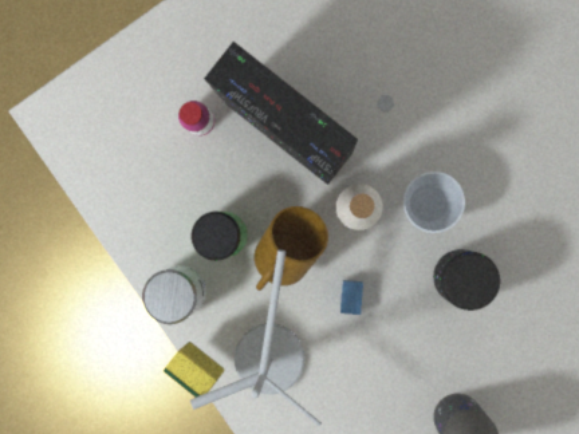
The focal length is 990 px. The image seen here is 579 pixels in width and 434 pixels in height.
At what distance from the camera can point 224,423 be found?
88.30 inches

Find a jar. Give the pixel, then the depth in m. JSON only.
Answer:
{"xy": [467, 279], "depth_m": 1.298}

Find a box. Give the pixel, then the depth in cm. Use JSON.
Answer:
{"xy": [280, 113], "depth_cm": 115.1}

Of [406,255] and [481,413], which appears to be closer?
[481,413]

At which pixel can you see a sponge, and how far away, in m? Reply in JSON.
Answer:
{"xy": [193, 370], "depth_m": 1.267}

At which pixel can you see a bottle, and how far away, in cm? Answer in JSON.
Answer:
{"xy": [196, 118], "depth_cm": 132.4}

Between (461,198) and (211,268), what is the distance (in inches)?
14.63

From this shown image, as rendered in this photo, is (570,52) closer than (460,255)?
No

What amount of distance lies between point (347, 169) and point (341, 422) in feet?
1.196

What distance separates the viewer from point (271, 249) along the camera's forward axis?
1284 millimetres

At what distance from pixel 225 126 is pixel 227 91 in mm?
278

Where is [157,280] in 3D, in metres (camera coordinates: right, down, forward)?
(-0.176, 0.085, 1.323)

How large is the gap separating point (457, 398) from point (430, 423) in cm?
6.8

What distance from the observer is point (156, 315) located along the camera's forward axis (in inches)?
52.08

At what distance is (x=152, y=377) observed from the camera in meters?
2.249

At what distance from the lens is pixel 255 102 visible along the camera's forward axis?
1.152 meters

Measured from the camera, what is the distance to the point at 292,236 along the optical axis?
138.8 cm

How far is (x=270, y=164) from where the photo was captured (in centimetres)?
142.8

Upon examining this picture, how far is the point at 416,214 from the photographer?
141.6cm

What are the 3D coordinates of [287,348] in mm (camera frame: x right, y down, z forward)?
(-3, 188, 1412)
